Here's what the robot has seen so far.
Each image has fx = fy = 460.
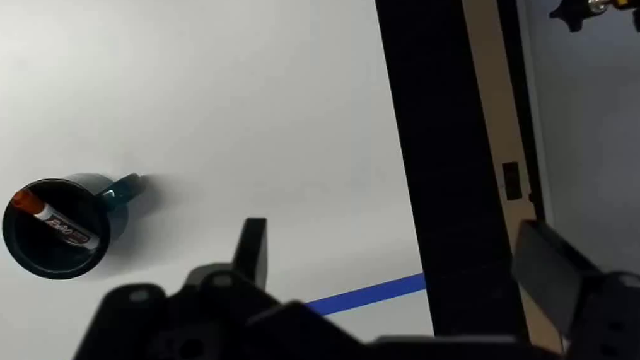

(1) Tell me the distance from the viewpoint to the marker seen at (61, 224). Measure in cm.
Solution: roughly 47.2 centimetres
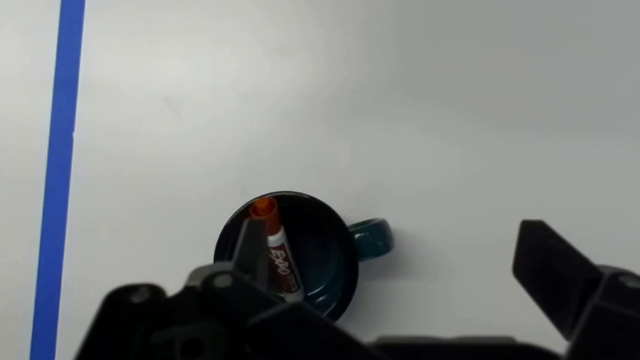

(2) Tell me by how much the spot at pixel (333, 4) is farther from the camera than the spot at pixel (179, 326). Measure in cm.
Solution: roughly 31.3 centimetres
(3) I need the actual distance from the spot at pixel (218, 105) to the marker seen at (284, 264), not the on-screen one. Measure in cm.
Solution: roughly 16.6 centimetres
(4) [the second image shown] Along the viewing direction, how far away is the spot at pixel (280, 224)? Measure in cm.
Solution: roughly 32.0 centimetres
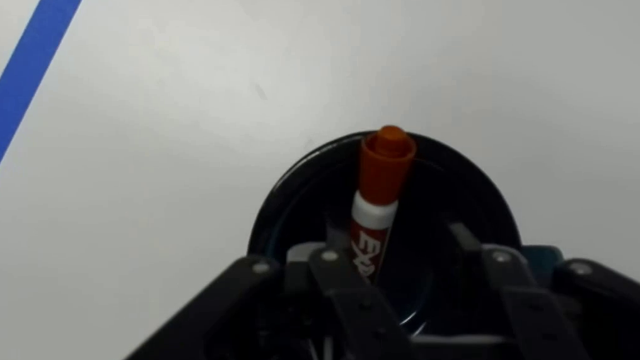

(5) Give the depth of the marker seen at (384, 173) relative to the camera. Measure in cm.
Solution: roughly 15.8 centimetres
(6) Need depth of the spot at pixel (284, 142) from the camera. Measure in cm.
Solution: roughly 26.7 centimetres
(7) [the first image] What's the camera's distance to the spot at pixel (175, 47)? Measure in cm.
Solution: roughly 53.4 centimetres
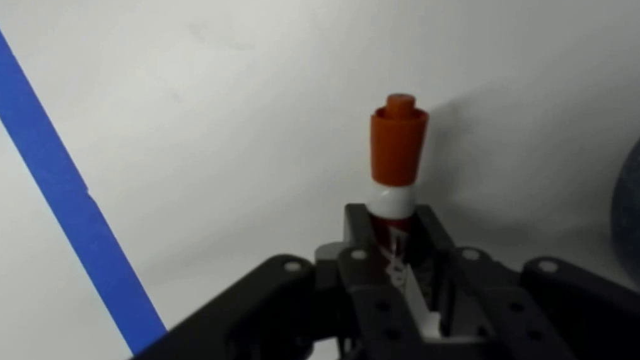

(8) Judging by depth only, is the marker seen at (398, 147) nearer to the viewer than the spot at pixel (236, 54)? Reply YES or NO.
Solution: YES
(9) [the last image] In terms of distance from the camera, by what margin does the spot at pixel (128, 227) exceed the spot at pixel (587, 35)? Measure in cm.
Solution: roughly 4.2 centimetres
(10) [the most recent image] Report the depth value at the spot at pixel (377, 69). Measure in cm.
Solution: roughly 18.1 centimetres
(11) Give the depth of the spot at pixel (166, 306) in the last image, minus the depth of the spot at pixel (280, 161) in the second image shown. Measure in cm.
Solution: -20.1 centimetres
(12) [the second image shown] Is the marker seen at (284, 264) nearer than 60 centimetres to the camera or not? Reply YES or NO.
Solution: YES
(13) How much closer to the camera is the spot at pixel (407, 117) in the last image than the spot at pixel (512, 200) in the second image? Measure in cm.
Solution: 26.0 centimetres
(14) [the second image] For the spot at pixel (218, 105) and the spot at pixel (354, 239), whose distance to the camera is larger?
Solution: the spot at pixel (218, 105)
